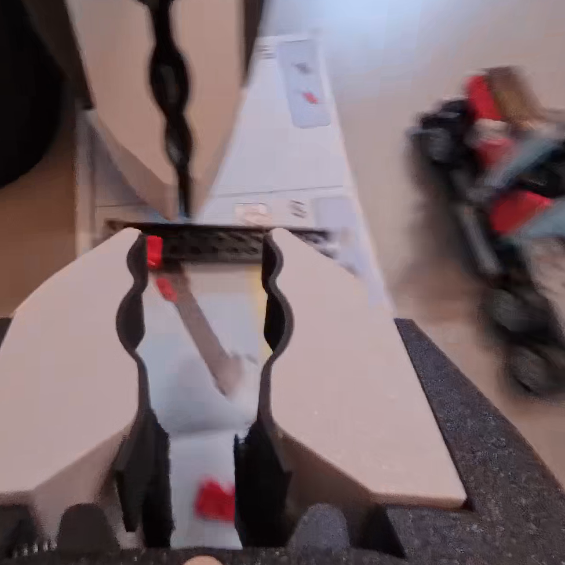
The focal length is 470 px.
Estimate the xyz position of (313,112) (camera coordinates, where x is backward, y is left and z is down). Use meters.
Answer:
(-0.234, -0.013, -0.085)

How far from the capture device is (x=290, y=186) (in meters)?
0.216

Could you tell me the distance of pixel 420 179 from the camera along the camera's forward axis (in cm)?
22.9

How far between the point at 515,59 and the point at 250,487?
0.253 m

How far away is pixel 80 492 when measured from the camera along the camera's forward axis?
6.4 centimetres

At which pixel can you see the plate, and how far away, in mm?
[215, 241], 194 mm

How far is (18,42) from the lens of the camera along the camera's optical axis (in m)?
0.202

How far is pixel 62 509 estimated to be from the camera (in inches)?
2.41

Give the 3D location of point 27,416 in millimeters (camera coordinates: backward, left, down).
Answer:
(-68, 40, 21)

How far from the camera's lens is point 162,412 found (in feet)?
0.561

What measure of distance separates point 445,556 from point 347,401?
2.5 cm

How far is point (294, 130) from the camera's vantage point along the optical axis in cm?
22.8

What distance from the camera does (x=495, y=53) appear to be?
26.6cm
